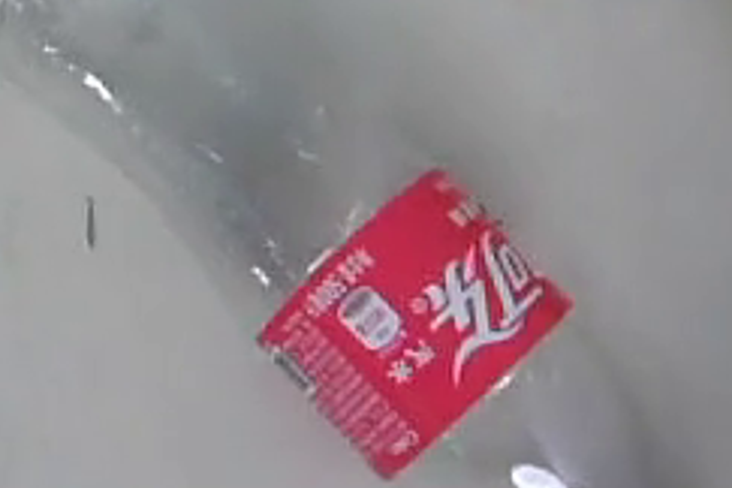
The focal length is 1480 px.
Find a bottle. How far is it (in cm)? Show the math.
Position in the image: (362, 266)
Endpoints: (302, 387), (482, 209)
Apparent size = √((482 − 302)² + (387 − 209)²) = 253 px
Physical size ≈ 5.9 cm
Distance from the camera = focal length × physical size / apparent size = 1480 × 5.9 / 253 = 34.5 cm
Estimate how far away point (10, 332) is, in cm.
39.5
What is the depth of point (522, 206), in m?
0.398
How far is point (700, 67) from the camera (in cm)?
40.5
